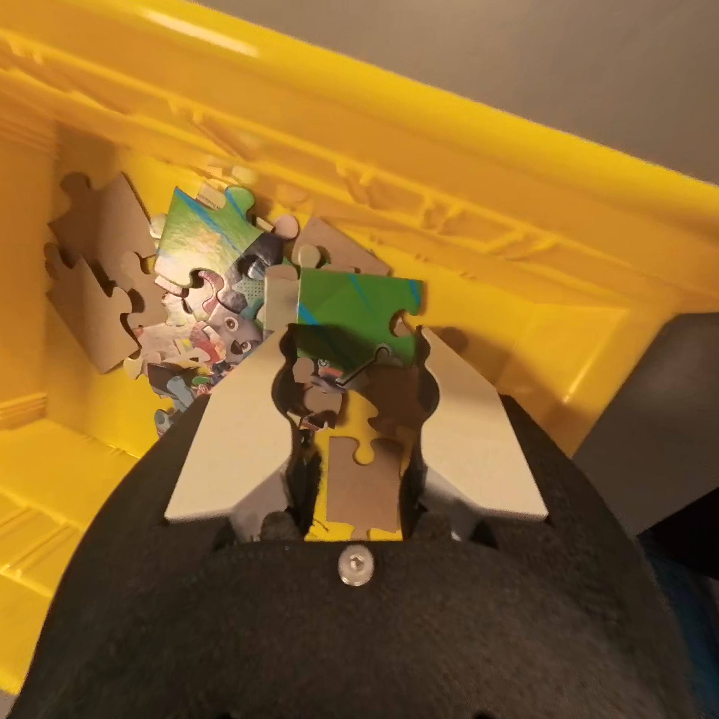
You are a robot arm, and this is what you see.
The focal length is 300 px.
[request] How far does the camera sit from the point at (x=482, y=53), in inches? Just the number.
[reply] 4.9
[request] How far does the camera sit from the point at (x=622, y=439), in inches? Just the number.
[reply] 6.1
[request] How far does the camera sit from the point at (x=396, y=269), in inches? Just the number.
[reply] 5.9
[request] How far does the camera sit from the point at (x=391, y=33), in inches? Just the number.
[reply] 5.0
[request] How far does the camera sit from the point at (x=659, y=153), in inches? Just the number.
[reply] 4.9
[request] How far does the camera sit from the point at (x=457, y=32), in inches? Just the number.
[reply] 4.9
